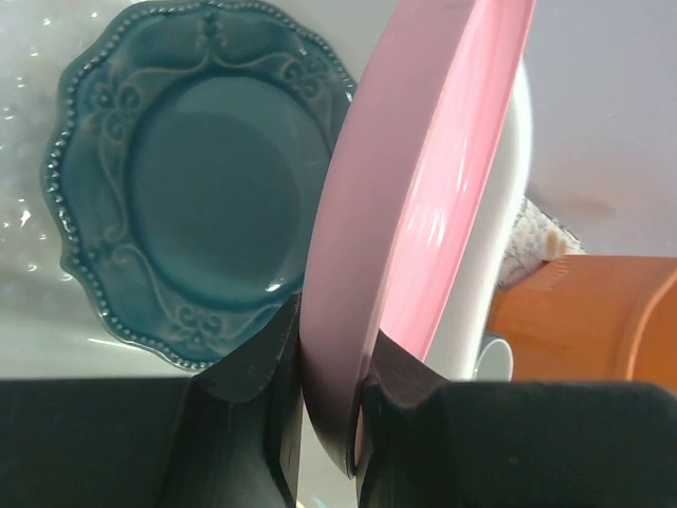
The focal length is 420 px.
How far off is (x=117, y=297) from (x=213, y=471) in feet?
0.562

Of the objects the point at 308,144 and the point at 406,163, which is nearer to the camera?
the point at 406,163

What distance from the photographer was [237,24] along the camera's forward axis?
0.709ft

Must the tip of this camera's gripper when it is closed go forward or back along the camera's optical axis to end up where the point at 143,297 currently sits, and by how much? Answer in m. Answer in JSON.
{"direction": "forward", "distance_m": 0.051}

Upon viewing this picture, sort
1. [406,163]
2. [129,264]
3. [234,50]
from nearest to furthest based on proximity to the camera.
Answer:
[406,163], [129,264], [234,50]

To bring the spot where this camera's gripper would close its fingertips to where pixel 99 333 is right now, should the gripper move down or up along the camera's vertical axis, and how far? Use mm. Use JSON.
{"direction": "down", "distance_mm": 28}

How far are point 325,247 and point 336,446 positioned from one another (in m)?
0.050

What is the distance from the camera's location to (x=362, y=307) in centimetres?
8.6

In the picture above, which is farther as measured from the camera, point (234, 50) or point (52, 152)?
point (234, 50)

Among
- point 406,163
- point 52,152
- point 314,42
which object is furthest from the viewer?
point 314,42

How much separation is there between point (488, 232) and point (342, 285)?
0.630 ft

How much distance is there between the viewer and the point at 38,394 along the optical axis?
33 mm

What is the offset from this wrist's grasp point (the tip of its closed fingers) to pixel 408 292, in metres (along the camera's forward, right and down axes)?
(0.073, 0.043, 0.001)

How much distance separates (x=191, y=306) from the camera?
219 millimetres

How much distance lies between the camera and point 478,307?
0.250m

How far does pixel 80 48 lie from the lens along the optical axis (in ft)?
0.747

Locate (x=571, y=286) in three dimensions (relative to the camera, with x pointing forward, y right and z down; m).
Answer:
(0.465, 0.273, 0.032)

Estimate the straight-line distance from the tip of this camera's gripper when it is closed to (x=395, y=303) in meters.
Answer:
0.074

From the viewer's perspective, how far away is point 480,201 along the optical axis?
0.259 m

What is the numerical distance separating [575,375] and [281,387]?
42.4cm

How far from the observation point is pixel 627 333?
37.2 cm

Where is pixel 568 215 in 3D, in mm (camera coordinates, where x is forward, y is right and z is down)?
(601, 348, -62)

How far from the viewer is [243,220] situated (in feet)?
0.787

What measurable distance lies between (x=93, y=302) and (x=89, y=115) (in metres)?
0.081

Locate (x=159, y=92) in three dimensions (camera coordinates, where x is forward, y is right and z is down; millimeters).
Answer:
(200, -83, -80)
